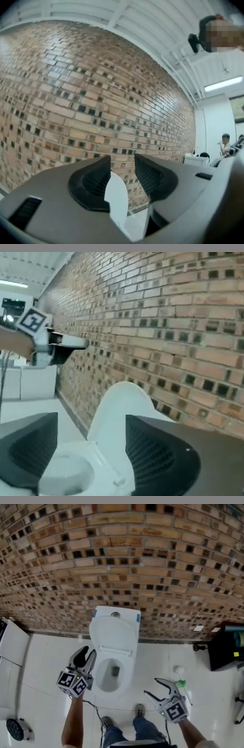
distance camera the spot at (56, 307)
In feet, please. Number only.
6.6
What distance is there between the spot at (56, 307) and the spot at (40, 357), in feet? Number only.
8.0
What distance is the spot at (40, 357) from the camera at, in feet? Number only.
0.9
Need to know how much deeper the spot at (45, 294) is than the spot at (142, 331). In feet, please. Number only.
7.5
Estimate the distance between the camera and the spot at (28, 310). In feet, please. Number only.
0.7
